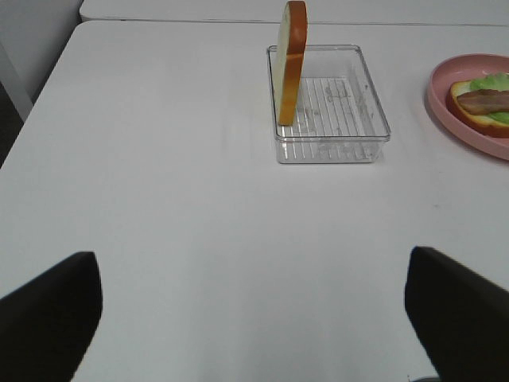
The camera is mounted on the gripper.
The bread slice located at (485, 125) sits 19.7 in from the camera.
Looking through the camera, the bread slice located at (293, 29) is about 17.4 in away.
